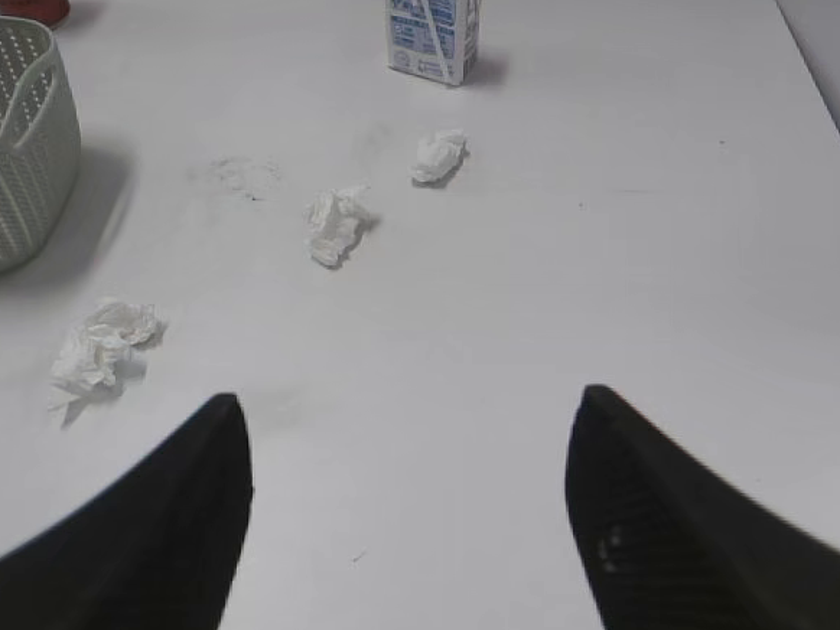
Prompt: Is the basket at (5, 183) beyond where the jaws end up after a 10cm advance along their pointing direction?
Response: Yes.

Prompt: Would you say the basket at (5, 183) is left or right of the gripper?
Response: Left, no doubt.

